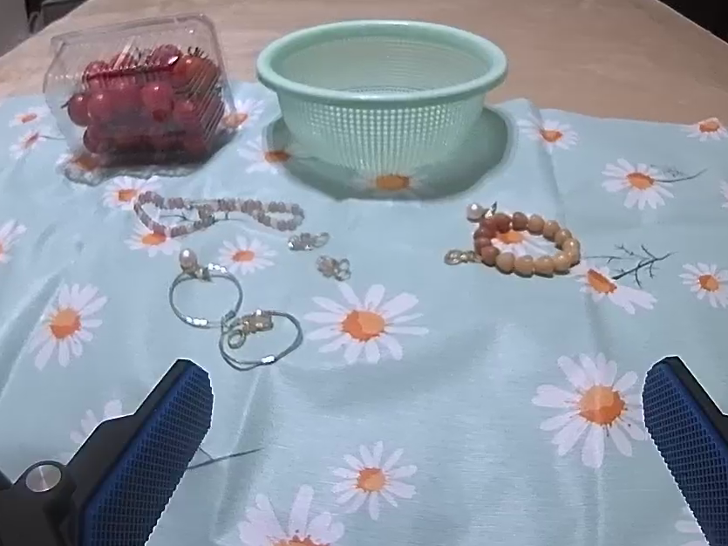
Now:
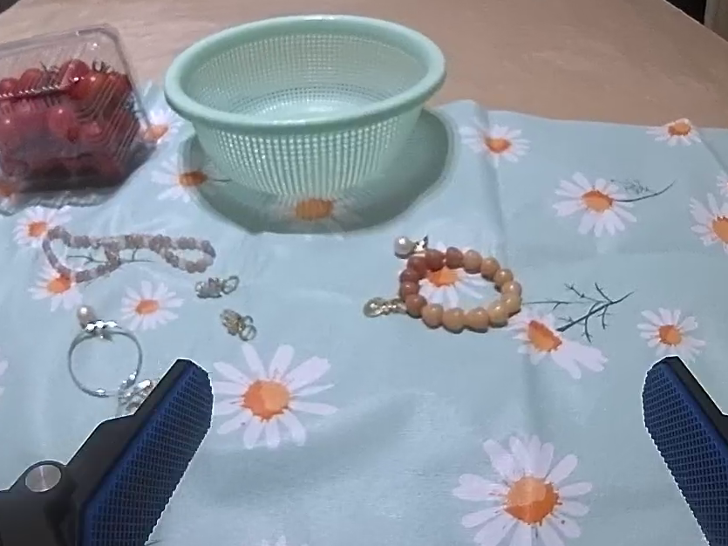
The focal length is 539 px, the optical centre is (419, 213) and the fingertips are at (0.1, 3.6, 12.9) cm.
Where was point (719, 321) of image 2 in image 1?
out of view
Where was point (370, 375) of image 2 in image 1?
[453, 309]
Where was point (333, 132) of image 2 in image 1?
[414, 109]
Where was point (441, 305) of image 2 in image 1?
[513, 254]
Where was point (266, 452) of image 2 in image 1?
[366, 366]
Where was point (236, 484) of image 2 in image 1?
[337, 395]
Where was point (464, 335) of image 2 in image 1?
[533, 279]
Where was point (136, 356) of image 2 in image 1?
[237, 294]
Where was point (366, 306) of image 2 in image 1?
[446, 256]
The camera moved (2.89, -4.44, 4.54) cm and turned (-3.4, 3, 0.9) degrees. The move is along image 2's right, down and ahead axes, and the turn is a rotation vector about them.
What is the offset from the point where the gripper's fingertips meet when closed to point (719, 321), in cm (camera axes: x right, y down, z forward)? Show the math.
In image 1: out of view, so can't triangulate
Estimated depth: about 28.1 cm
Right of the camera: about 17.9 cm
Down from the camera: about 6.5 cm
From the fingertips = (right, down, depth) - fingertips = (17.9, 6.5, 28.1) - (0.1, 3.6, 12.9) = (17.8, 2.9, 15.2) cm
Between the fingers? no
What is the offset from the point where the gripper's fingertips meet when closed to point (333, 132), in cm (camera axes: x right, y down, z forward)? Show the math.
In image 1: (414, 109)
Lens distortion: small
With the camera's turn undone = (414, 109) rotated by (3.4, -3, -0.9) degrees = (384, 75)
Parallax in y = 75 - 132 = -57 px
Pixels from centre = 75 - 213 = -138 px
Depth = (focal length * move down - pixels from centre * move ahead) / parallax = (539 * (-4.44) - (-138) * 4.54) / (-57) = (-2393.16 - (-626.52)) / (-57) = -1766.64 / (-57) = 31.0 cm
Right of the camera = (x - centre x) * depth / focal length = (333 - 419) * 31.0 / 539 = -4.9 cm
Down from the camera = (y - centre y) * depth / focal length = (132 - 213) * 31.0 / 539 = -4.7 cm
From the fingertips = (right, down, depth) - fingertips = (-4.9, -4.7, 31.0) - (0.1, 3.6, 12.9) = (-5.0, -8.3, 18.1) cm
Between the fingers? no
